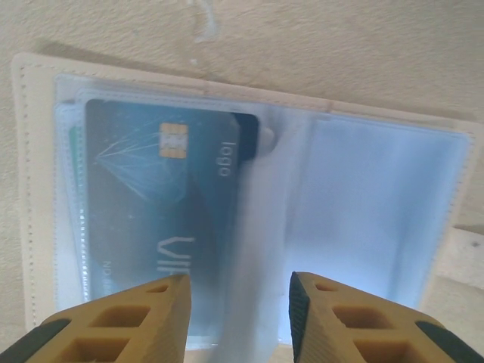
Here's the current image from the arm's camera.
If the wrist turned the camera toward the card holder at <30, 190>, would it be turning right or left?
left
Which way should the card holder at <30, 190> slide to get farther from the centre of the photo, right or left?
left
